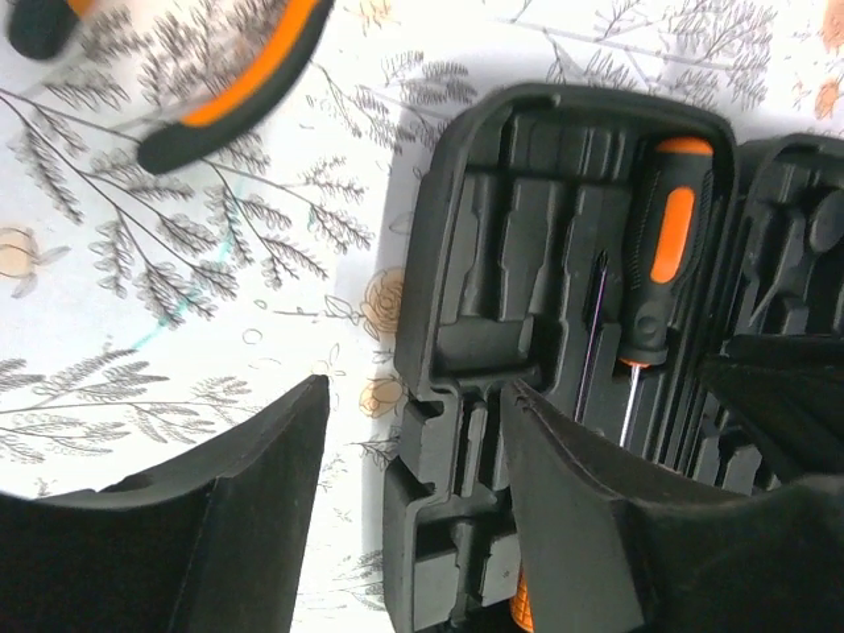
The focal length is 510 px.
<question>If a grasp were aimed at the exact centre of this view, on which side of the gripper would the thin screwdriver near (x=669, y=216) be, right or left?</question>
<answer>Right</answer>
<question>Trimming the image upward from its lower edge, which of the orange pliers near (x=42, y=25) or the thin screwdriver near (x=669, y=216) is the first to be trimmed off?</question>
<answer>The thin screwdriver</answer>
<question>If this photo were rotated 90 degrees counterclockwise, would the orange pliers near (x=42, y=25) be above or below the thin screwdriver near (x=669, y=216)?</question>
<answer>Below</answer>
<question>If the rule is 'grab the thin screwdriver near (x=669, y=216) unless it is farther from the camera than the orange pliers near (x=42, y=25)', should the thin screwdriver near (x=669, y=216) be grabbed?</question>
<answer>No</answer>
